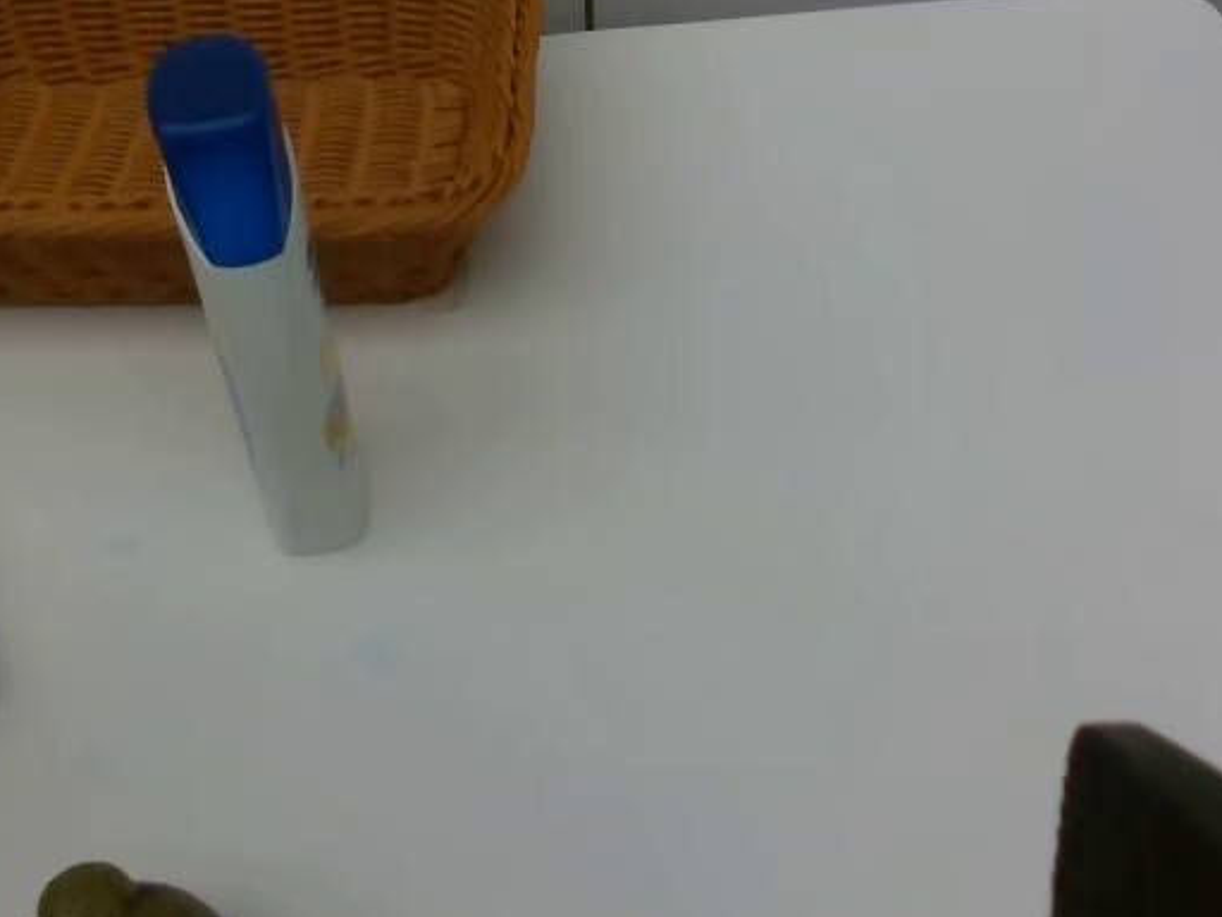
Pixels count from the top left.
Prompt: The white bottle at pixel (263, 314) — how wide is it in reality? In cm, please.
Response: 3cm

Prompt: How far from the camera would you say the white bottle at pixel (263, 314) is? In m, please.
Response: 0.38m

